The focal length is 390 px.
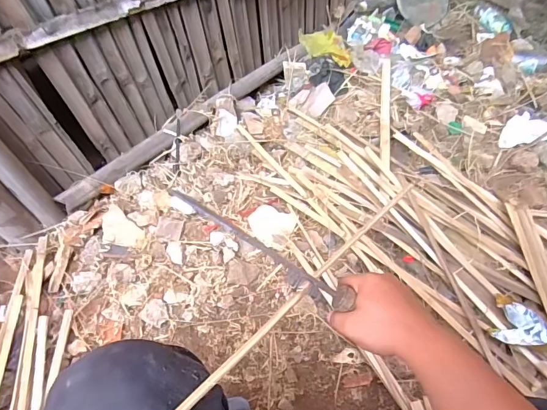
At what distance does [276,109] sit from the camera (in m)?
1.167

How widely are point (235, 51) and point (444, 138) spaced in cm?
61.9

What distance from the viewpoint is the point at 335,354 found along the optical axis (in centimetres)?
76.1

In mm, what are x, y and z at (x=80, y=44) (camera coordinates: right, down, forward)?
(-374, -308, 833)

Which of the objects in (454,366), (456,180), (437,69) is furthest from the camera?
(437,69)

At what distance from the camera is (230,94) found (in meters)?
1.103

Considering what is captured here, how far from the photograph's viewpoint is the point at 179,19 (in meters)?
0.953

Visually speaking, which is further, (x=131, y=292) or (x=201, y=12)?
(x=201, y=12)

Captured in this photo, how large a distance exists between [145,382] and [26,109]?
0.667 metres

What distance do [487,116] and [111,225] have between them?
1033 mm

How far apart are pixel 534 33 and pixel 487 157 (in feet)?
1.940

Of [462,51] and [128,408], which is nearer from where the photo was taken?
[128,408]

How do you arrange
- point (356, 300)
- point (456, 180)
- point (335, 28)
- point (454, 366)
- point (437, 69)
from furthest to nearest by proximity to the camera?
1. point (335, 28)
2. point (437, 69)
3. point (456, 180)
4. point (356, 300)
5. point (454, 366)

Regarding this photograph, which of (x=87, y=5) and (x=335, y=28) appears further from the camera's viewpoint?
(x=335, y=28)

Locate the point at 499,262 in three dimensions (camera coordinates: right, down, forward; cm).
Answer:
(48.7, 12.5, 78.4)

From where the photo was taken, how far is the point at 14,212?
0.831 metres

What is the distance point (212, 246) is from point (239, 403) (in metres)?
0.347

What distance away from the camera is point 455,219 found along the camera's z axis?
2.757 feet

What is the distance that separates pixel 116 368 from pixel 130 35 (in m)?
0.747

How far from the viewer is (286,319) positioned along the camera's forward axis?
0.811 metres

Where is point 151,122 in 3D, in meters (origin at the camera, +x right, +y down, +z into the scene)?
(-0.300, -0.200, 1.024)

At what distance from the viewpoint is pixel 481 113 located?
1.096 metres

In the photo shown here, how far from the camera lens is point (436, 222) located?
2.838 feet
